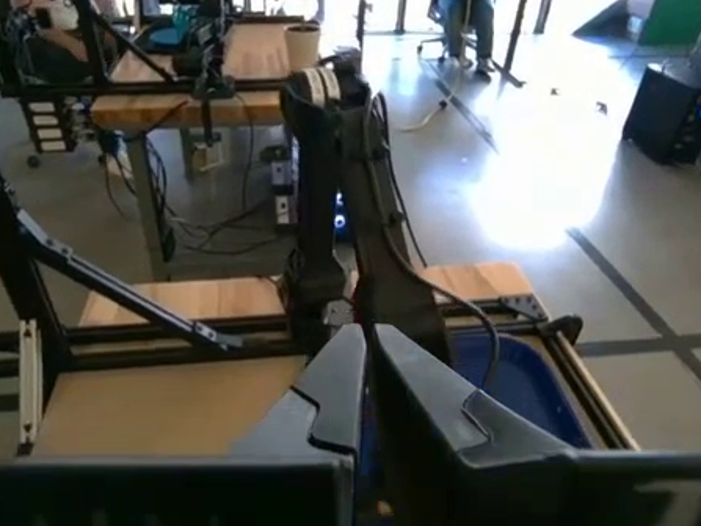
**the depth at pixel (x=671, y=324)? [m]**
2.25 m

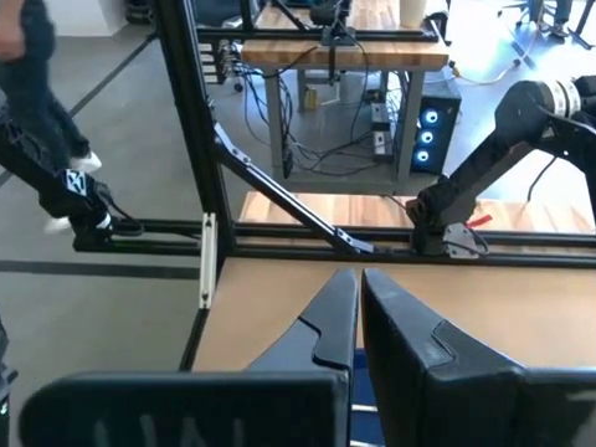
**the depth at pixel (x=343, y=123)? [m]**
2.56 m

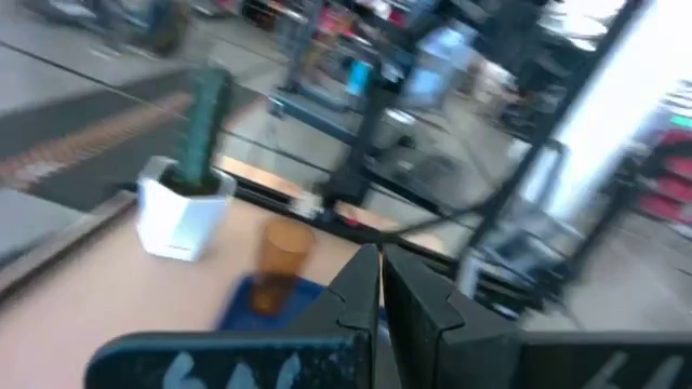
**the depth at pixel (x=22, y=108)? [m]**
2.27 m

